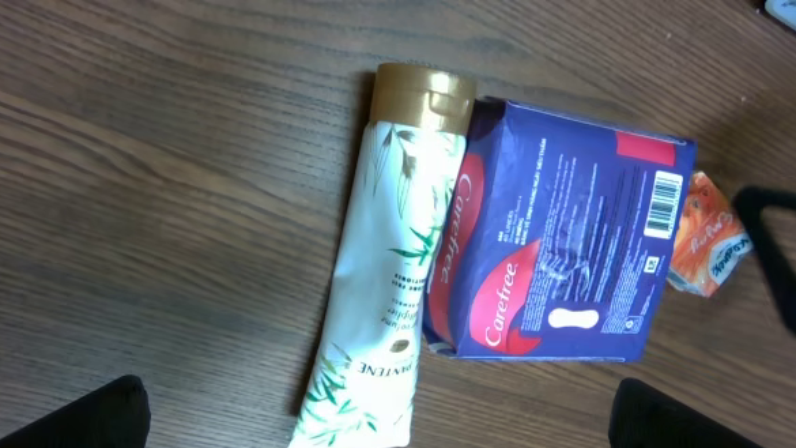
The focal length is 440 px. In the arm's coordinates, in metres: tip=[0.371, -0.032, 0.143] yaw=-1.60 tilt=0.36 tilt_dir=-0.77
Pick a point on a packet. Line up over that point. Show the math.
Packet: pixel (712, 244)
Going straight down, the gripper lands at: (302, 257)
Offset right in the picture ≈ 0.239 m
Offset up in the picture ≈ 0.006 m
Picture right, in the arm's axes = (cos(yaw), sin(yaw)) = (cos(-1.60), sin(-1.60)) = (-0.029, -1.000)
Picture up, in the arm's axes = (-sin(yaw), cos(yaw)) = (1.000, -0.029)
Move = offset right × picture right + offset up × picture up = 0.239 × (-0.029, -1.000) + 0.006 × (1.000, -0.029) = (-0.001, -0.239) m
Target = tip + move = (0.371, -0.032) + (-0.001, -0.239) = (0.370, -0.271) m
Distance to move = √((-0.001)² + (-0.239)²) = 0.239 m
Lined up before the move (within 0.02 m)? 0.239 ≥ 0.02, so no
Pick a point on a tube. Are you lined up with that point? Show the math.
Tube: pixel (358, 403)
Going straight down, the gripper lands at: (302, 257)
Offset right in the picture ≈ 0.024 m
Offset up in the picture ≈ -0.072 m
Picture right, in the arm's axes = (cos(yaw), sin(yaw)) = (cos(-1.60), sin(-1.60)) = (-0.029, -1.000)
Picture up, in the arm's axes = (-sin(yaw), cos(yaw)) = (1.000, -0.029)
Move = offset right × picture right + offset up × picture up = 0.024 × (-0.029, -1.000) + (-0.072) × (1.000, -0.029) = (-0.073, -0.022) m
Target = tip + move = (0.371, -0.032) + (-0.073, -0.022) = (0.298, -0.054) m
Distance to move = √((-0.073)² + (-0.022)²) = 0.076 m
Lined up (within 0.02 m)? 0.076 ≥ 0.02, so no
